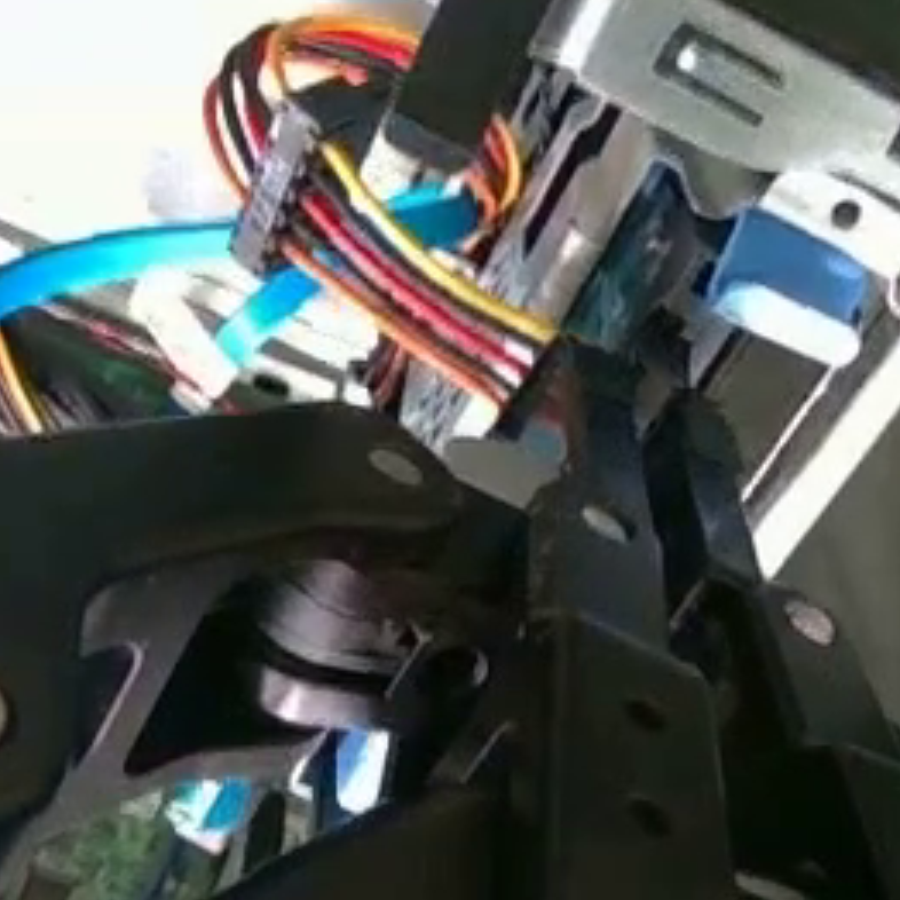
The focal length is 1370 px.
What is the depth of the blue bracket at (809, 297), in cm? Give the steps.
True size ≈ 1.7 cm
Endpoints: (719, 253), (860, 323)
Size in pixels = √((860 - 719)² + (323 - 253)²) = 157 px
Depth = focal length · true size / size in pixels = 1370 · 1.7 / 157 = 14.8 cm
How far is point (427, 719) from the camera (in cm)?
10.7
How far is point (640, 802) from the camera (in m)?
0.083
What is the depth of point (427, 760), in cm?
10.5
